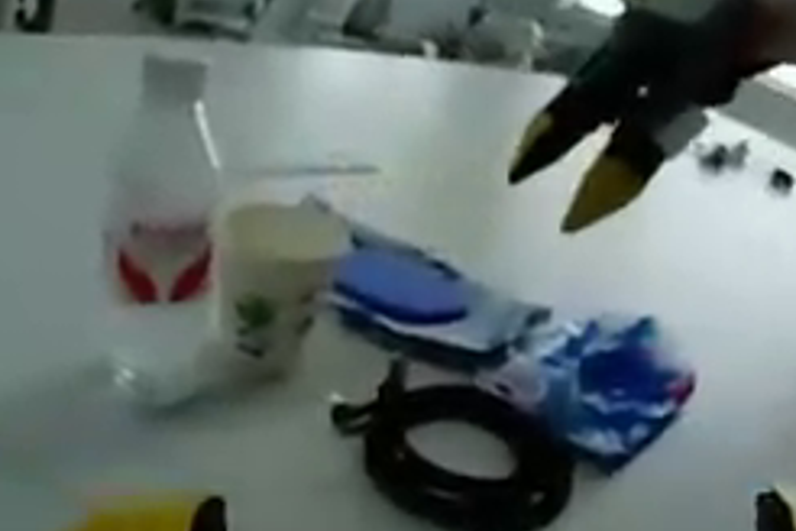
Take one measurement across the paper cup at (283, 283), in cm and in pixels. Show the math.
True size ~ 9.4 cm
Opposite edges: (283, 205), (283, 370)
Size in pixels = 370 - 205 = 165 px
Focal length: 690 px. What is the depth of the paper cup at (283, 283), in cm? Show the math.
Depth = focal length * true size / size in pixels = 690 * 9.4 / 165 = 39.3 cm
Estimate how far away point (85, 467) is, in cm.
26.2
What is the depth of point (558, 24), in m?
3.098
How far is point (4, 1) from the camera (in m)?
2.206
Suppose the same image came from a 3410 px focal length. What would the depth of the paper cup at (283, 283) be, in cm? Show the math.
Depth = focal length * true size / size in pixels = 3410 * 9.4 / 165 = 194.3 cm
